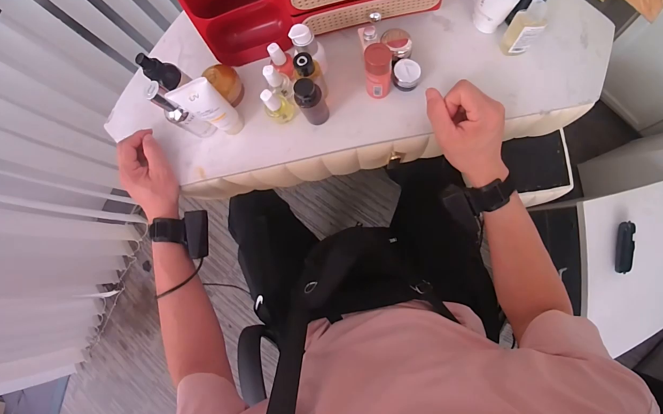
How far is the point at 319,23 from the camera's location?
0.383m

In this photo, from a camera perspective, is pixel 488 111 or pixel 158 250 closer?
pixel 488 111

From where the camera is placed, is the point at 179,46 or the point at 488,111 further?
the point at 179,46

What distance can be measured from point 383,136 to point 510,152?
0.276 m

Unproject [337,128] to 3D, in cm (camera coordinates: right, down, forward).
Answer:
(0.8, -10.5, 42.9)

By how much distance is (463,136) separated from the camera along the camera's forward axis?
1.177 ft

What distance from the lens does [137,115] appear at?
1.514 feet

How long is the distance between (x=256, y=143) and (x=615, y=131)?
1.258 meters

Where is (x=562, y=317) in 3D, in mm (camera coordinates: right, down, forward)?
(283, 149, 318)

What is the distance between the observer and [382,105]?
0.424 metres

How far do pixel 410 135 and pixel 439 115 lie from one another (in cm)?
6.7

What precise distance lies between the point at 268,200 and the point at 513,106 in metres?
0.495

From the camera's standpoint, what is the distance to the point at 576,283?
1.781 ft

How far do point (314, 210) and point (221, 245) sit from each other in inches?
14.37

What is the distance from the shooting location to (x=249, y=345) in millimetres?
550

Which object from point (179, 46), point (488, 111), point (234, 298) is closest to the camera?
point (488, 111)

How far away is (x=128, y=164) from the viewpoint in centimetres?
40.4

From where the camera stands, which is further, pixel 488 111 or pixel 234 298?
pixel 234 298

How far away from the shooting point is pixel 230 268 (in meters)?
1.133

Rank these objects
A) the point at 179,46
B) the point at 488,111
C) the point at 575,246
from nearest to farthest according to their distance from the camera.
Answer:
1. the point at 488,111
2. the point at 179,46
3. the point at 575,246

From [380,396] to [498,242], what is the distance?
0.808ft

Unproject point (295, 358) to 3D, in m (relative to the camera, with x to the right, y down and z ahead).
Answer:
(-0.040, 0.169, 0.336)

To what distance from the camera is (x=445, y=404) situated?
0.226 meters
